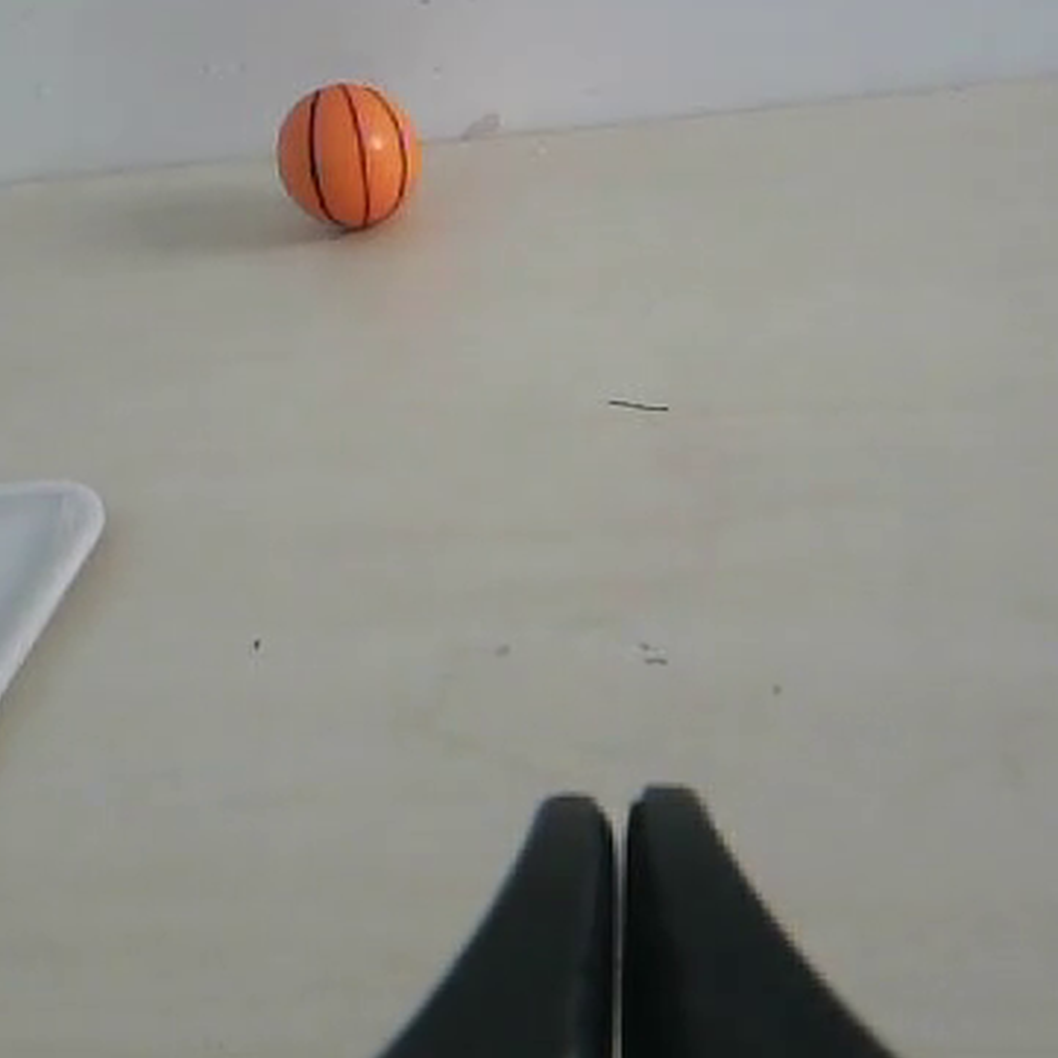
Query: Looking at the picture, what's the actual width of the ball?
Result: 6.0 cm
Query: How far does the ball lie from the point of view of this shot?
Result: 60.8 cm
